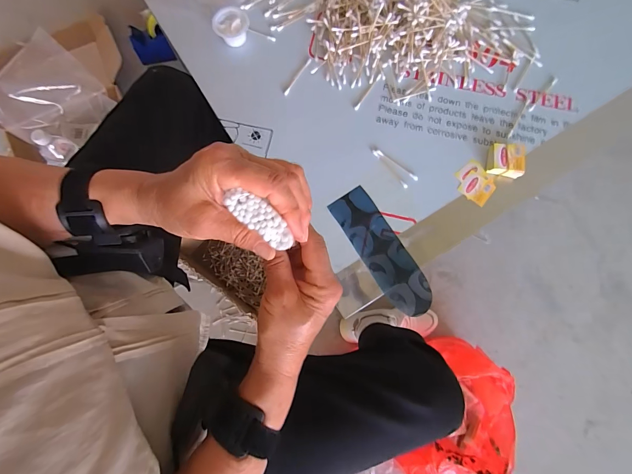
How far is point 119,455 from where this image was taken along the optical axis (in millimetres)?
188

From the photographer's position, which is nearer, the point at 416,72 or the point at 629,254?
the point at 416,72

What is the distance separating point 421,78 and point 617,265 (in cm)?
87.5

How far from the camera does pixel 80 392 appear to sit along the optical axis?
0.604 feet

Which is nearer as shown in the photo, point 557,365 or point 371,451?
point 371,451

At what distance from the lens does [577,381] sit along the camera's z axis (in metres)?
0.85

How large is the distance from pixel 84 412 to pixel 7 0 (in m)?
1.53

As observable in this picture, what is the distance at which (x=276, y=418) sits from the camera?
0.25 metres

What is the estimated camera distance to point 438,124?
477 millimetres

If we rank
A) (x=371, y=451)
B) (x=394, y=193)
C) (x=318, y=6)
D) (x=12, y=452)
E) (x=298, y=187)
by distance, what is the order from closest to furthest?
(x=12, y=452) → (x=298, y=187) → (x=371, y=451) → (x=394, y=193) → (x=318, y=6)

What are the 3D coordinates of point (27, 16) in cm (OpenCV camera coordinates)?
(-96.1, -73.5, 104.6)

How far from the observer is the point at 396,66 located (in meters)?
0.49

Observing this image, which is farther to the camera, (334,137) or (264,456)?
(334,137)

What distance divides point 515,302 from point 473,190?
58.8cm

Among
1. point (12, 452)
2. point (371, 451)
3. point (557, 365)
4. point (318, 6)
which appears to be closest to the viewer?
point (12, 452)

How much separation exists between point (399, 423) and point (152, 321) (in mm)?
286

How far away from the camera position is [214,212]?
0.22 metres

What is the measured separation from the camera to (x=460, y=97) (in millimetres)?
484

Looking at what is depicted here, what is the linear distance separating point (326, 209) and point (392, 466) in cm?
57.1

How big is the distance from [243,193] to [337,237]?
0.796ft

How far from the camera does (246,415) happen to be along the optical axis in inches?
9.43

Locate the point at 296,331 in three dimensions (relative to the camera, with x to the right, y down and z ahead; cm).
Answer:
(-1.5, 7.5, 24.9)

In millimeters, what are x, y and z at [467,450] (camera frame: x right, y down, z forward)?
(341, 480, 707)
